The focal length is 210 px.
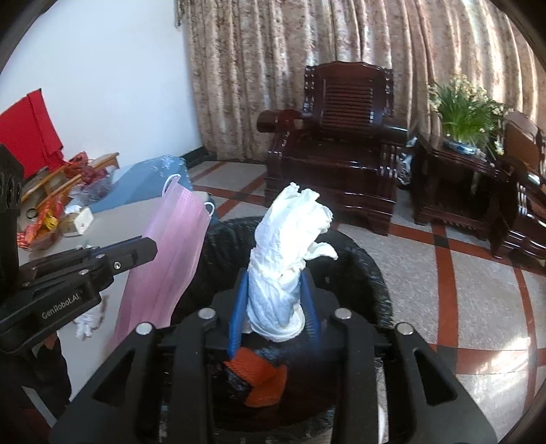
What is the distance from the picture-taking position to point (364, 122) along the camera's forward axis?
1.280 meters

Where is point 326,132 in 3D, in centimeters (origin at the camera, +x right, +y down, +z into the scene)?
(39.7, -69.4, 145.4)

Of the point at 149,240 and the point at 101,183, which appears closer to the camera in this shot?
the point at 149,240

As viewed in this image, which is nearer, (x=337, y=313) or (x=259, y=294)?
(x=337, y=313)

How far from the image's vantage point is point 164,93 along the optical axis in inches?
70.61

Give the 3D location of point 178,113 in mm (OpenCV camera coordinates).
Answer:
(-1141, -1318, 2071)

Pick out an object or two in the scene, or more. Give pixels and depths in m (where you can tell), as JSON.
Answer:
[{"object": "black-lined trash bin", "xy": [368, 266], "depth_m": 0.237}, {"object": "beige table", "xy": [112, 218], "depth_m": 0.477}, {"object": "mask", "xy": [170, 259]}, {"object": "plant", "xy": [467, 112]}, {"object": "orange scrap", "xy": [259, 379], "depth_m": 0.301}, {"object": "crumpled white tissue wad", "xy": [290, 246], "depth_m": 0.109}]

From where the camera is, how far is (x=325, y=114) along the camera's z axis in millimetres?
1415

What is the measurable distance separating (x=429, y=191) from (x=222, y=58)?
2.225 m

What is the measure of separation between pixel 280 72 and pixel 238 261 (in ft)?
5.970

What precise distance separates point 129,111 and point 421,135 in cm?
254.1

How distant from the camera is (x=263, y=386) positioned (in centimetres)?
29.3

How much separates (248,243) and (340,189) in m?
0.837

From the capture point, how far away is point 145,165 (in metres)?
0.907

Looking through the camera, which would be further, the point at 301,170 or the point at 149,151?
the point at 149,151

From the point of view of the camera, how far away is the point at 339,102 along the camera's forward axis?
132.7cm

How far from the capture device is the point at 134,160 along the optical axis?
1748mm

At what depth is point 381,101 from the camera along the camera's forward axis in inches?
45.28
